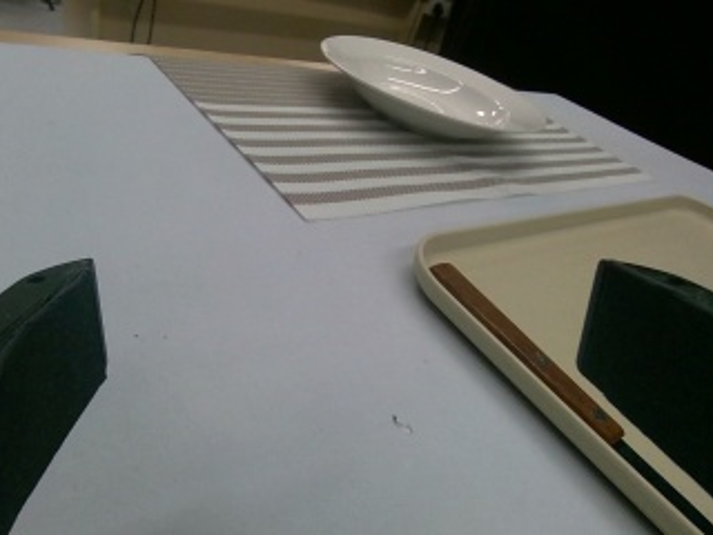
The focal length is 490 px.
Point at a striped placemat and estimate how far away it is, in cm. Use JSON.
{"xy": [344, 161], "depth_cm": 33.0}
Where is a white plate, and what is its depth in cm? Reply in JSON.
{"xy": [433, 94], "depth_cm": 49.0}
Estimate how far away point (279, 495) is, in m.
0.138
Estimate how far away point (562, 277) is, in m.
0.275
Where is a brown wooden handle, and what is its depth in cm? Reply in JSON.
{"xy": [448, 275], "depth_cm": 22.2}
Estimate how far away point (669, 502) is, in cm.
15.2
